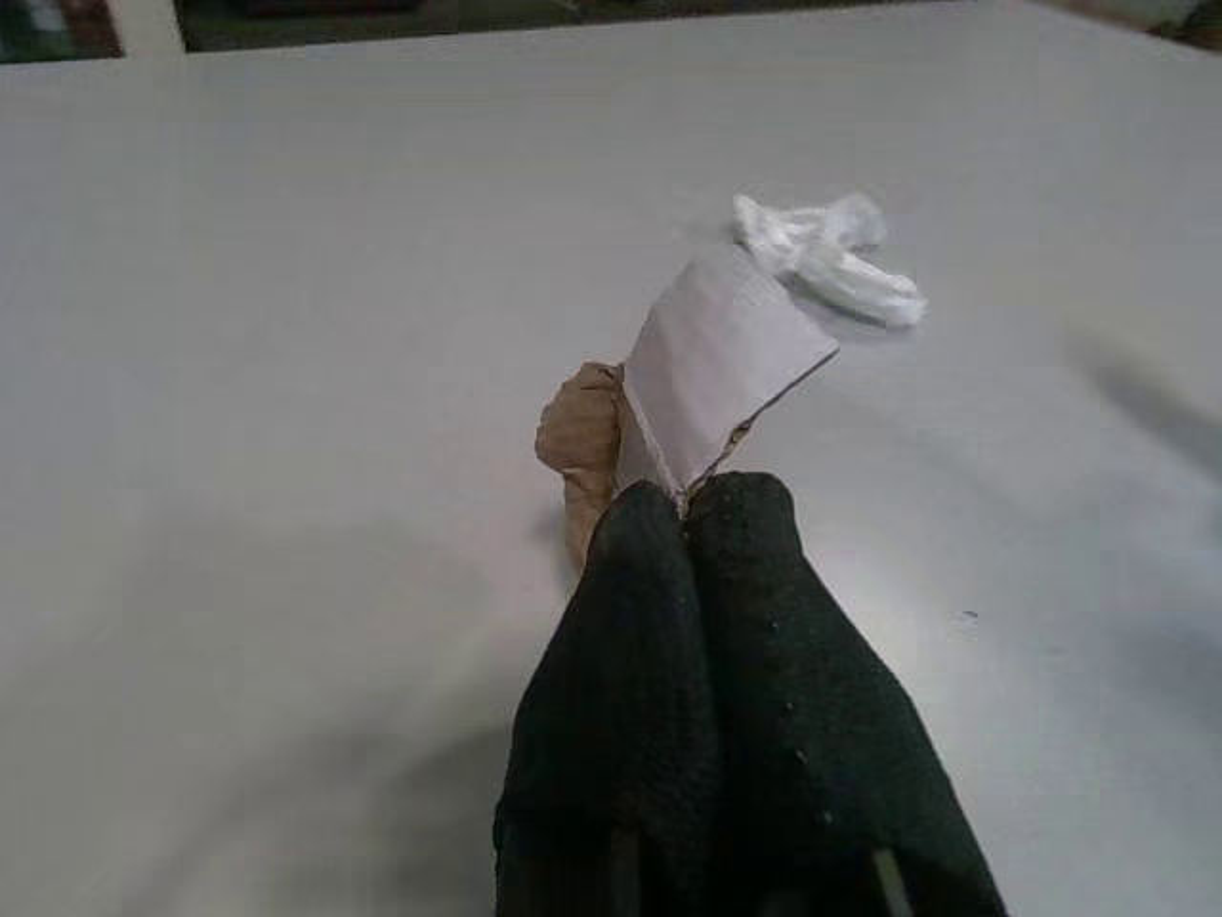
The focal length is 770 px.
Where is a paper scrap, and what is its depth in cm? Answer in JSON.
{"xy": [718, 363], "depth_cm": 10.6}
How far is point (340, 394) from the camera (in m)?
0.260
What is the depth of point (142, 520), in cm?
21.1
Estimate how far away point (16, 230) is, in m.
0.321
